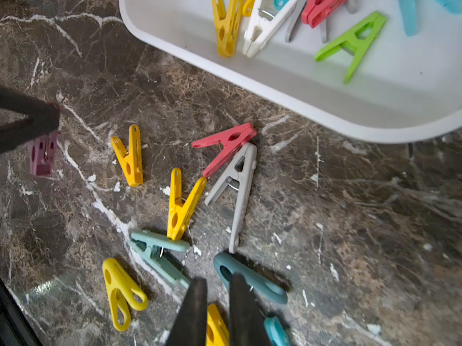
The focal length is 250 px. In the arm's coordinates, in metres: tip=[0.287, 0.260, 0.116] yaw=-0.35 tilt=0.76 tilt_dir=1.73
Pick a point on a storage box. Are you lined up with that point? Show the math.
Storage box: at (443, 78)
Where the gripper would land if lowered straight down: (277, 243)
Offset right in the image ≈ 0.108 m
Offset up in the image ≈ 0.100 m
Image right, in the arm's axes = (cos(yaw), sin(yaw)) = (cos(-0.35), sin(-0.35)) = (0.939, -0.343)
Image up, in the arm's axes = (-sin(yaw), cos(yaw)) = (0.343, 0.939)
Move = offset right * image right + offset up * image up = 0.108 * (0.939, -0.343) + 0.100 * (0.343, 0.939) = (0.136, 0.057) m
Goal = tip + move = (0.287, 0.260) + (0.136, 0.057) = (0.423, 0.317) m
Distance to move = sqrt(0.136^2 + 0.057^2) = 0.147 m
Lined up (within 0.02 m)? 0.147 >= 0.02, so no
